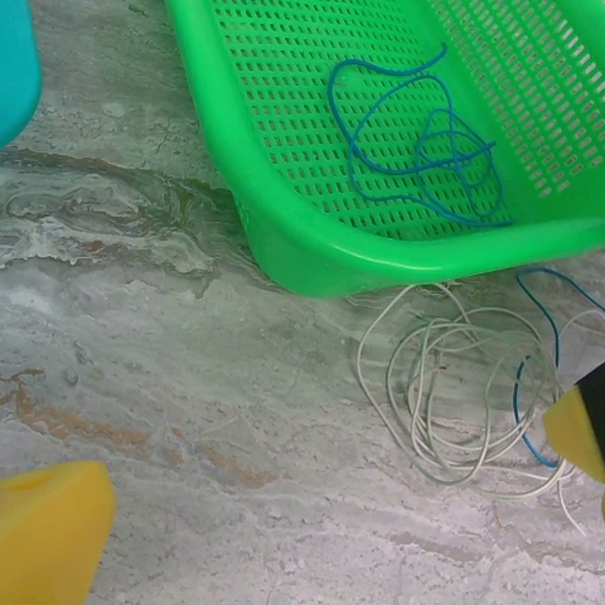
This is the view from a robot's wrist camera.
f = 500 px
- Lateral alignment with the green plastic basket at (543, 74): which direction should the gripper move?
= right
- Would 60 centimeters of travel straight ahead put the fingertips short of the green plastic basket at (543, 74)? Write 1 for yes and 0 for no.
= 0
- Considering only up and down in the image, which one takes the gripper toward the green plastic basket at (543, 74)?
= up
